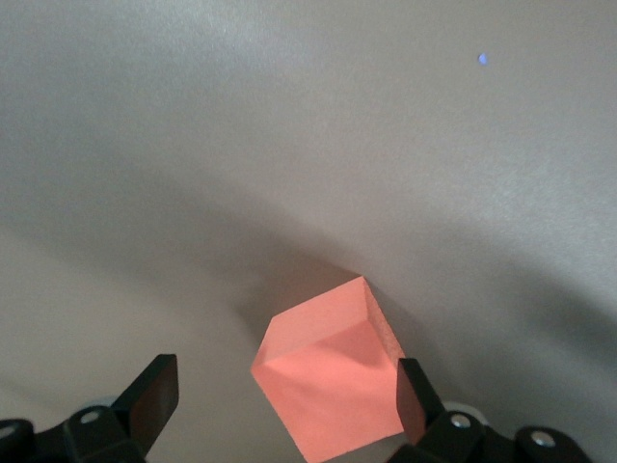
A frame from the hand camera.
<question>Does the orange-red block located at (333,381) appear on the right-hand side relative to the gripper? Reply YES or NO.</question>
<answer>YES</answer>
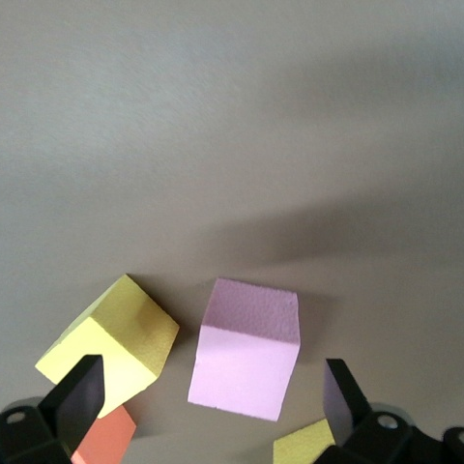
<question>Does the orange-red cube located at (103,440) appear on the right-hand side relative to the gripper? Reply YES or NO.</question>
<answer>NO</answer>
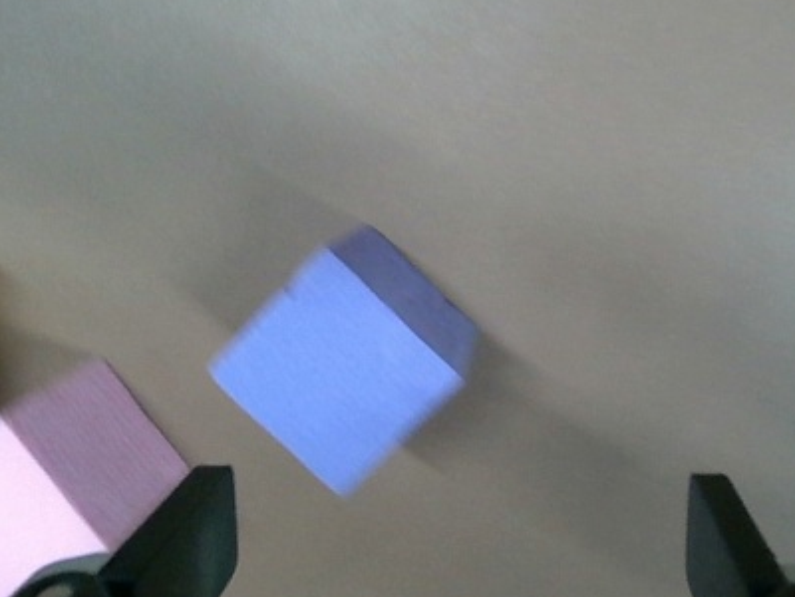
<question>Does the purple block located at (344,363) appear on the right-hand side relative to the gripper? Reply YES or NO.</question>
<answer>NO</answer>
